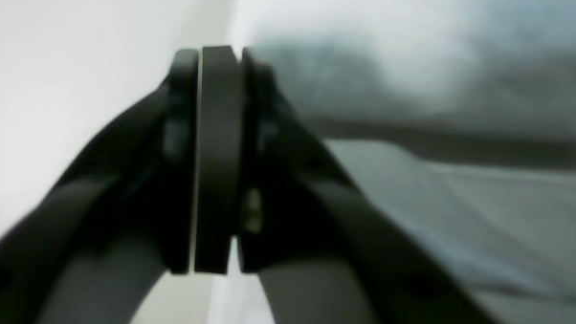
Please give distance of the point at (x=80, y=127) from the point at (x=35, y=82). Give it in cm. 2.8cm.
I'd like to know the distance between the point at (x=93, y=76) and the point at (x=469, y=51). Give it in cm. 15.2cm.
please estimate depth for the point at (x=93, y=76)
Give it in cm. 21.6cm.
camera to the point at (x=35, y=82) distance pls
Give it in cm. 21.5cm.
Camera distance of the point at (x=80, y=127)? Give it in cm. 21.9cm.
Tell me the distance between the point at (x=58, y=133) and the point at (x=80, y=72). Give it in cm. 2.9cm.
